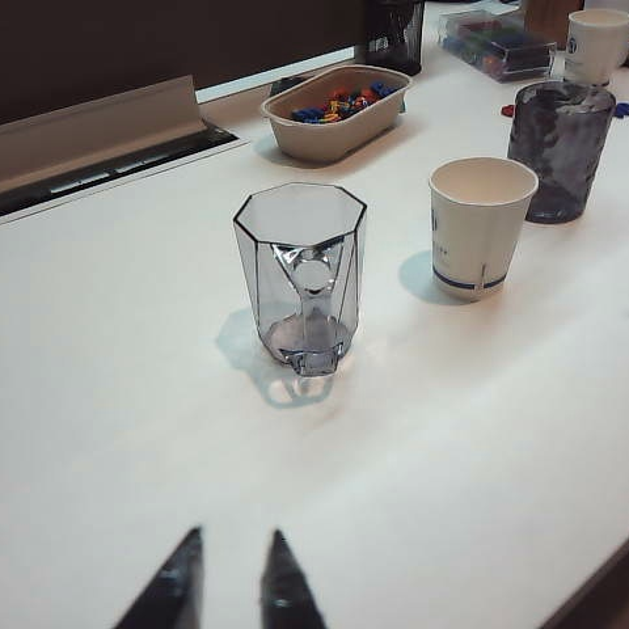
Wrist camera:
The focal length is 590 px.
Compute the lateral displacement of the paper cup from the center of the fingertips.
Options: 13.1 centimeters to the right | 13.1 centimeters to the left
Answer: 13.1 centimeters to the right
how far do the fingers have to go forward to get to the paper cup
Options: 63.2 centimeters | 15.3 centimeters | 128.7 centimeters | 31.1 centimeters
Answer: 31.1 centimeters
